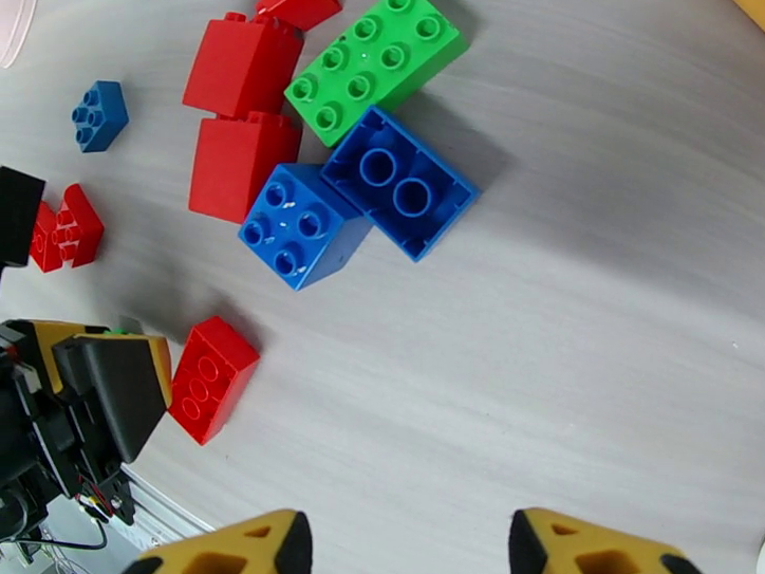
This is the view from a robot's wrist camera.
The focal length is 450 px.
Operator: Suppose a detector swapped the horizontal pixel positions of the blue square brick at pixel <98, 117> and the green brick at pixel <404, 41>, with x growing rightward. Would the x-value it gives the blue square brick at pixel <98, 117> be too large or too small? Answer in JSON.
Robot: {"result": "too large"}
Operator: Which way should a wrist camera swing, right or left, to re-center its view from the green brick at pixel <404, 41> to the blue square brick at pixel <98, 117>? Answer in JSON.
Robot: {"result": "left"}
